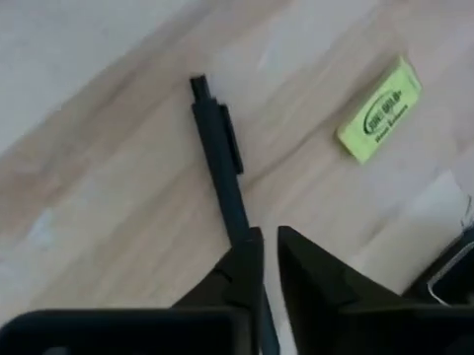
Along the gripper's pointing direction, the black pen at 219,162 lies ahead of the fingertips by 2.7 centimetres.
The lateral offset of the black pen at 219,162 from the gripper fingertips is 1.7 centimetres left.
